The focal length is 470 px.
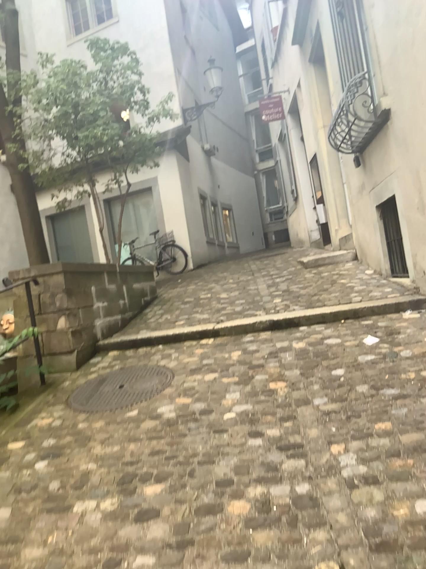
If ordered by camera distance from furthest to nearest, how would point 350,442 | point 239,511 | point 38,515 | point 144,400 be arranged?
1. point 144,400
2. point 350,442
3. point 38,515
4. point 239,511

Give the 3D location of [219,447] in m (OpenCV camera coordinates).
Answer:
(0.04, 0.80, 2.27)

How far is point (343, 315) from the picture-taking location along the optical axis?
12.5 ft

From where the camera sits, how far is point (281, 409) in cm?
252

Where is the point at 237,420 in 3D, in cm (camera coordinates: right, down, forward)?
(13, 74, 249)

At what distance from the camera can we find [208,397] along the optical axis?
9.16 feet

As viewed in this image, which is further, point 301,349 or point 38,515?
point 301,349

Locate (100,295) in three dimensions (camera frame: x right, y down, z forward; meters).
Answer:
(-1.03, 0.16, 4.37)

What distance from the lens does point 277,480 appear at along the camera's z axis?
196 centimetres

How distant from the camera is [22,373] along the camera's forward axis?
3479 millimetres

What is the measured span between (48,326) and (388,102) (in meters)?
3.30

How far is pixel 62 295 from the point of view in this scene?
392cm

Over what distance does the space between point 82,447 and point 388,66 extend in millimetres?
3428

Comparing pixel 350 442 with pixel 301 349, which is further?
pixel 301 349

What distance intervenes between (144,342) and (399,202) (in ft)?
8.04

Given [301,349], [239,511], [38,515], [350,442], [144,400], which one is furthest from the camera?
[301,349]

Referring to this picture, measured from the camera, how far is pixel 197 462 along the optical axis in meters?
2.17

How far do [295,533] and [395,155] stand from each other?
10.5ft

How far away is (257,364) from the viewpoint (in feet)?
10.4

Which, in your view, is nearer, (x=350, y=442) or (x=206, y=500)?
(x=206, y=500)

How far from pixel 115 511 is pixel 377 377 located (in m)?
1.57

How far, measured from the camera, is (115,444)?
7.97 feet

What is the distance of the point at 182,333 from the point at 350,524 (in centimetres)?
258
